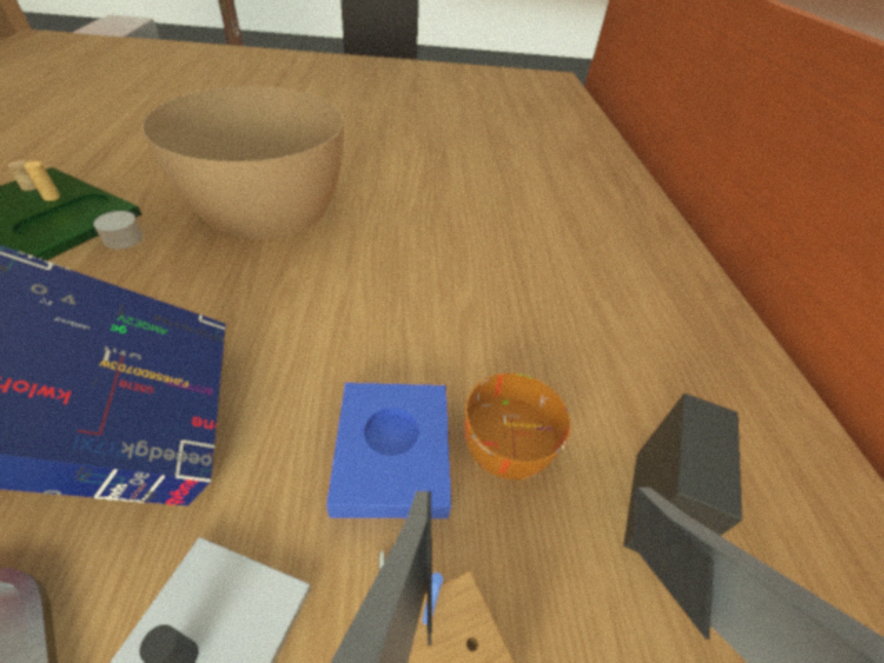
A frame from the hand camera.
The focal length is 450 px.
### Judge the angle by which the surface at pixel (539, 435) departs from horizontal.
around 0°

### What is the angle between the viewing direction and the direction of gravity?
around 45°

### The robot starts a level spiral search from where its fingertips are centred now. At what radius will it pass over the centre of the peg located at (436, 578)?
around 2.9cm

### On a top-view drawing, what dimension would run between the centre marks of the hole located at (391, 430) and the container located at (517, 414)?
around 9.0cm

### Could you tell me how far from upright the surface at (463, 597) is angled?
around 90°

